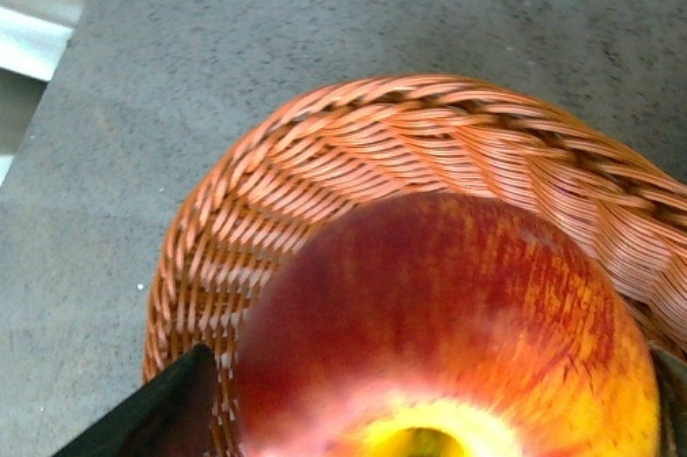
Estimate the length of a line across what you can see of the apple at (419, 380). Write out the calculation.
True span ≈ 7.0 cm
Edge pixels: (236, 380), (655, 380)
Span in the image = 655 - 236 = 419 px
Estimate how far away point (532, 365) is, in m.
0.08
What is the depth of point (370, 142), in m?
0.21
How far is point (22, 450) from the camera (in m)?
0.41
